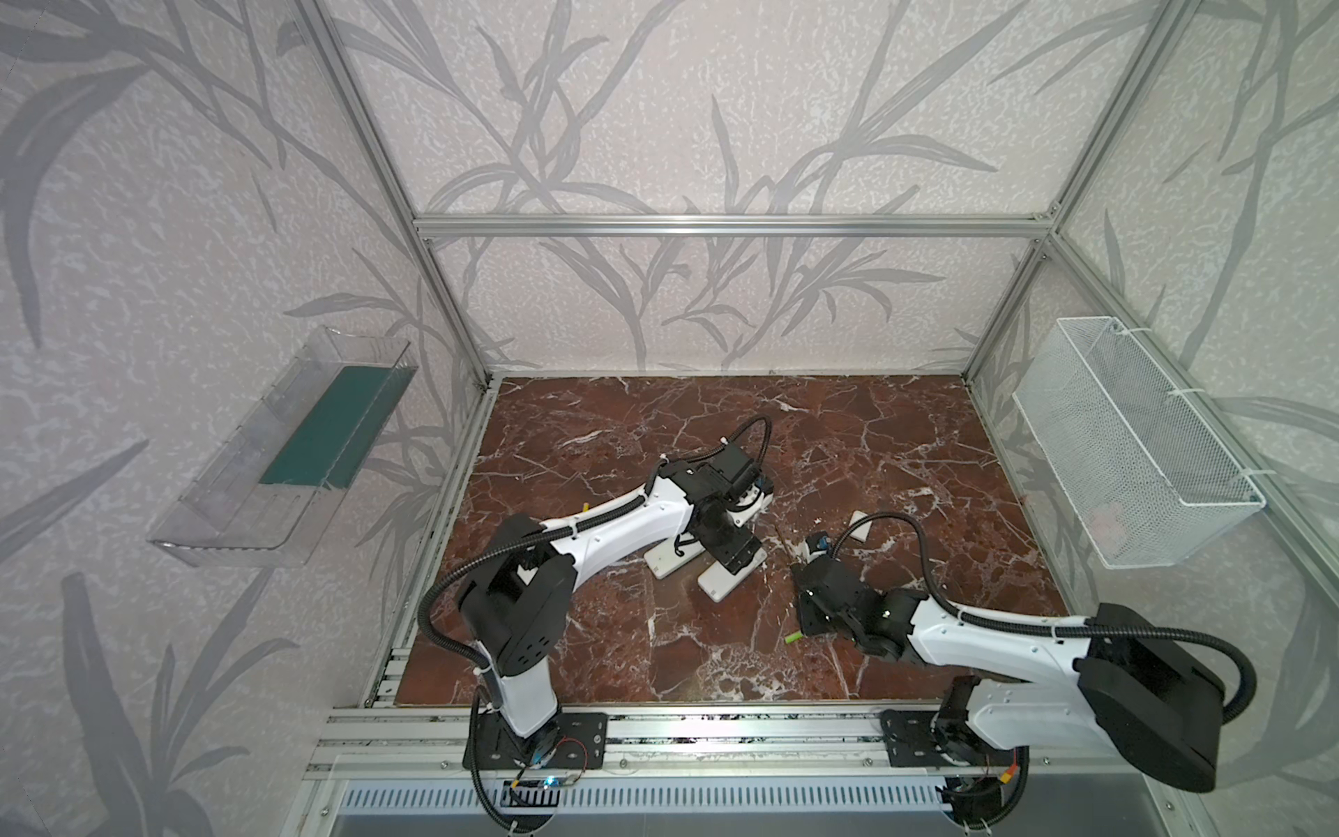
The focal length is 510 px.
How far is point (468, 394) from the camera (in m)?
1.25
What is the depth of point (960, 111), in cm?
84.7
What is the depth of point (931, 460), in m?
1.10
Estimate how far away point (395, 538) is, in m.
0.95
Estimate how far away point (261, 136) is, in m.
0.67
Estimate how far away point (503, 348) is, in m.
1.23
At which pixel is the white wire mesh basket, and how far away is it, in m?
(1139, 487), 0.789 m
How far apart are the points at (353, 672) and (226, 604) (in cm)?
29.0
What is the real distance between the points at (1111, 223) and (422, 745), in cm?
138.2
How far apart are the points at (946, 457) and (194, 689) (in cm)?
123.4
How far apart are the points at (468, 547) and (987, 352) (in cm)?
120.3
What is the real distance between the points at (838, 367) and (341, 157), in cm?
107.0
